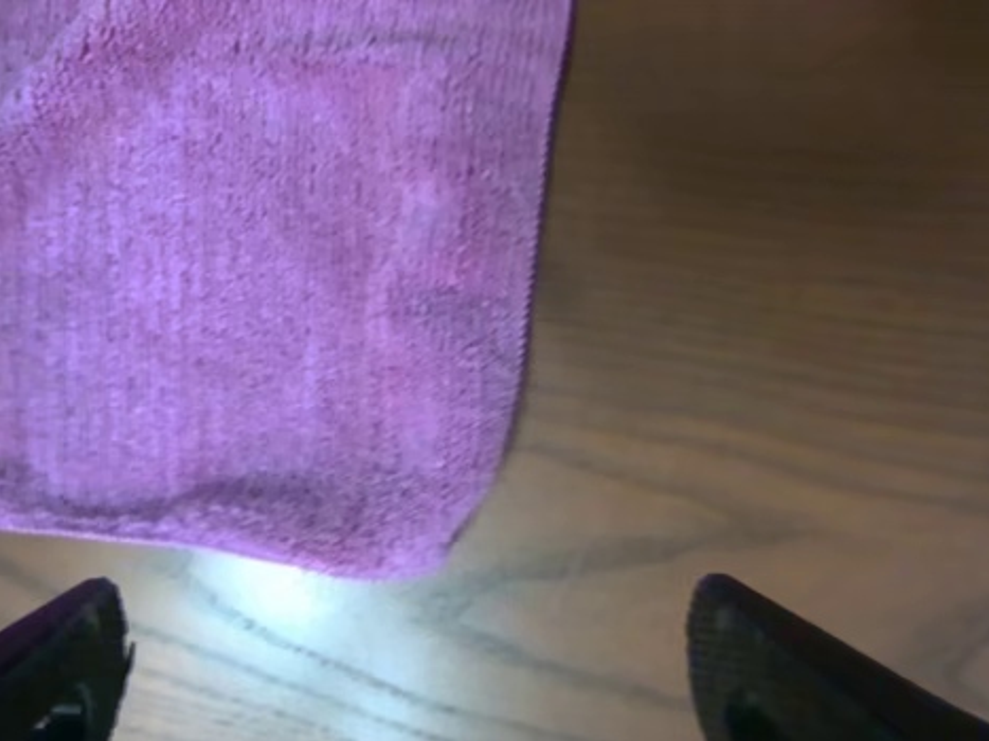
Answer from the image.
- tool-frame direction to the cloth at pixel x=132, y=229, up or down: up
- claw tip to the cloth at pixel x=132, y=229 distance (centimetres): 17.4
